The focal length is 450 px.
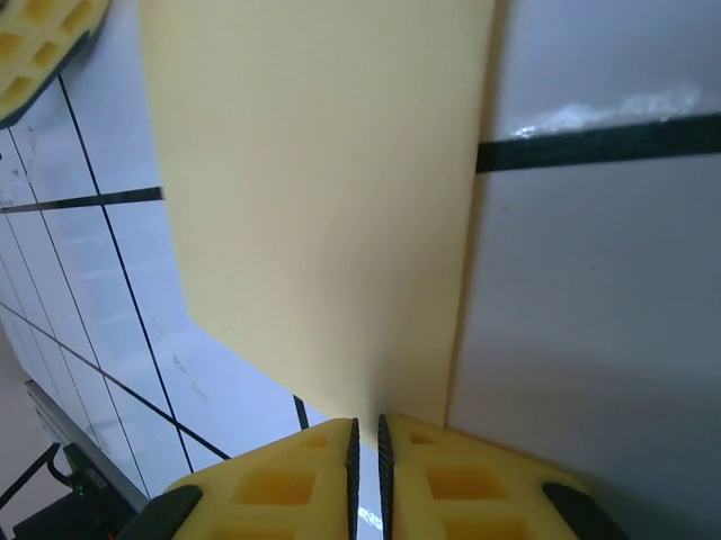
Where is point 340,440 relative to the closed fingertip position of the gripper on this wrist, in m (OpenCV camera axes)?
(-0.005, -0.005, -0.015)

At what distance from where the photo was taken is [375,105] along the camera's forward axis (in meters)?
0.070

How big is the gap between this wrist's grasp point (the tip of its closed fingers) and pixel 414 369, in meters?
0.021

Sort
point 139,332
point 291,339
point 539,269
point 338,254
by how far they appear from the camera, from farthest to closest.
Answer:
point 139,332 → point 291,339 → point 338,254 → point 539,269

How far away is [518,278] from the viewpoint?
0.208 feet

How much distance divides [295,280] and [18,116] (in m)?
0.093

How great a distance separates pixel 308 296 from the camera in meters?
0.098

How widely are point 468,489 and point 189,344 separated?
11.5cm

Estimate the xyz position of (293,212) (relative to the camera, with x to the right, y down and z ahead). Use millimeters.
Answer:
(-14, -13, 92)

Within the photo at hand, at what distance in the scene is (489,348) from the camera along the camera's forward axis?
7.1 centimetres

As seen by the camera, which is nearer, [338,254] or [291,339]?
[338,254]

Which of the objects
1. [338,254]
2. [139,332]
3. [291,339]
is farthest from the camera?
[139,332]

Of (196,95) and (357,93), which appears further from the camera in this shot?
(196,95)

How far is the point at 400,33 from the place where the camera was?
0.206ft

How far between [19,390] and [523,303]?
730 millimetres

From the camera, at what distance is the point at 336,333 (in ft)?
0.315

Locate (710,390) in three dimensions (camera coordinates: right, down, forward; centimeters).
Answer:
(4.1, 1.4, 5.2)

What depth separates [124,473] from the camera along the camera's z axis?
0.326 metres

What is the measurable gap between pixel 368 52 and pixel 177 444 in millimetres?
200

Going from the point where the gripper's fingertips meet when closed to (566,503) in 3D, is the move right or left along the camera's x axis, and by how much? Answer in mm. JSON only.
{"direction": "right", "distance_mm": 25}

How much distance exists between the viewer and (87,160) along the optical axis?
0.539ft

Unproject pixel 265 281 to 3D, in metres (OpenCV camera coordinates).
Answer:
(-0.023, 0.002, 0.108)

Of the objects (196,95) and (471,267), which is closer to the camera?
(471,267)

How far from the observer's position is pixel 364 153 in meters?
0.074

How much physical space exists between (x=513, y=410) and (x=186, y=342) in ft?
0.396

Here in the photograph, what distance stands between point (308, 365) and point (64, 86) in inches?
5.34

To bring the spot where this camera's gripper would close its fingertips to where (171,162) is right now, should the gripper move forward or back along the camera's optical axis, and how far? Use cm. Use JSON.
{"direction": "forward", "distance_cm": 2.8}
